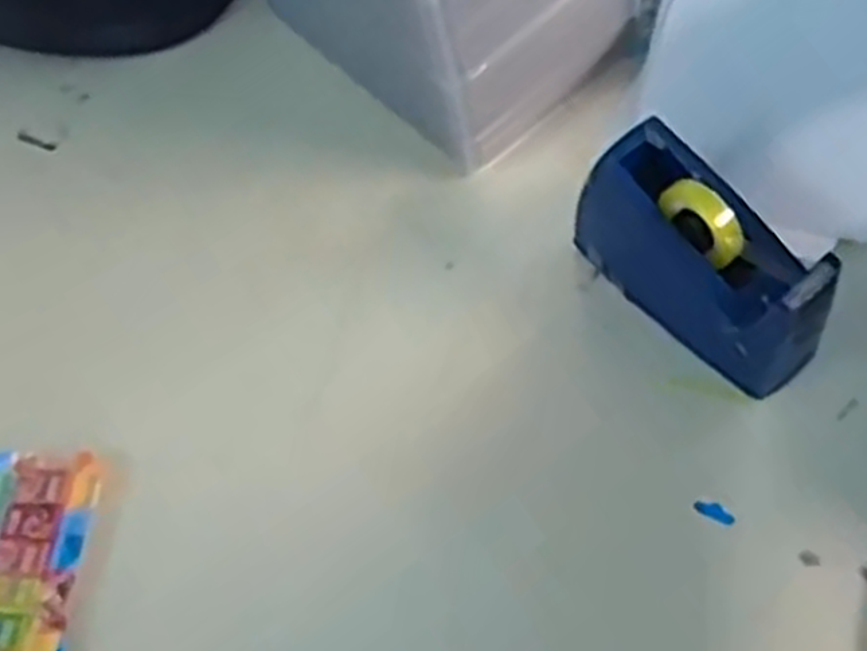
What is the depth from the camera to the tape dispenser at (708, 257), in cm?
53.5
